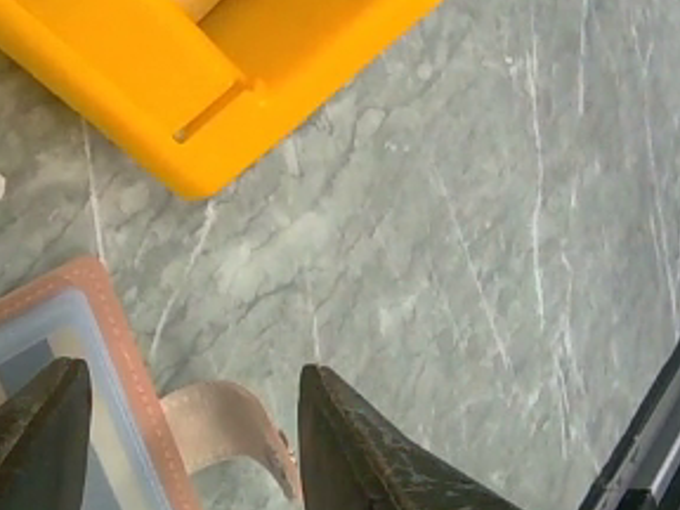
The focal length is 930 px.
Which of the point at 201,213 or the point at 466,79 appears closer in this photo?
the point at 201,213

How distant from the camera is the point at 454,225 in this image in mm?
337

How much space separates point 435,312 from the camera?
1.060 feet

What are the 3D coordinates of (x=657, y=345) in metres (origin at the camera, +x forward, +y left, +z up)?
(0.478, -0.153, -0.045)

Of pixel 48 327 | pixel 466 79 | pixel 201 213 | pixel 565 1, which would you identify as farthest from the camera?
pixel 565 1

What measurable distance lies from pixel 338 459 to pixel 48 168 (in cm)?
11.6

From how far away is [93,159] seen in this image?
0.21 m

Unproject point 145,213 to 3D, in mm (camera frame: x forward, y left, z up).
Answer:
(224, 48, 10)

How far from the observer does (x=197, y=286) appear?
0.24 m

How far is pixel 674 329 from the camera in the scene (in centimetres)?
49.7

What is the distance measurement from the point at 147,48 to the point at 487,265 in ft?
0.67

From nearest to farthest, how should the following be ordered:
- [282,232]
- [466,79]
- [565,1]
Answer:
[282,232] → [466,79] → [565,1]

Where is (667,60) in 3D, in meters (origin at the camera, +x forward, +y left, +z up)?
(0.521, -0.171, 0.103)

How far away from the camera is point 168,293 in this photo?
228 millimetres

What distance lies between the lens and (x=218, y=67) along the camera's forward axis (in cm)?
18.4

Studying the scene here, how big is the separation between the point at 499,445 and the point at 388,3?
0.21 metres

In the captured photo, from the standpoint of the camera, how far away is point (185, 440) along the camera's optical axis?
224 millimetres

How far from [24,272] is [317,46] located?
0.259 feet

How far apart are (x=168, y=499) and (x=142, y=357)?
34 millimetres

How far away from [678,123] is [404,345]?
288 millimetres

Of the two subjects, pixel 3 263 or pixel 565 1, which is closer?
pixel 3 263

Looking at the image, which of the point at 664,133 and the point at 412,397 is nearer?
the point at 412,397

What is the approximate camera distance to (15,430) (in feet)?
0.35
